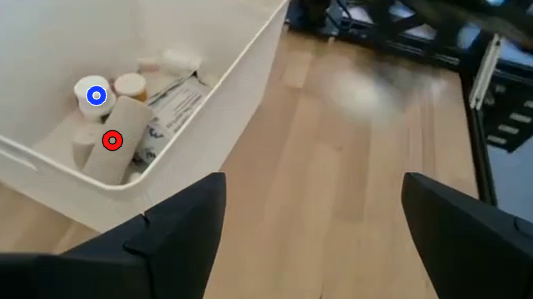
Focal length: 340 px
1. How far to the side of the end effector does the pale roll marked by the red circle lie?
left by 22 centimeters
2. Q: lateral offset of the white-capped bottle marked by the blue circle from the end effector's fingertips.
left by 25 centimeters
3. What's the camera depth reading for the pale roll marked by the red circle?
43 centimeters
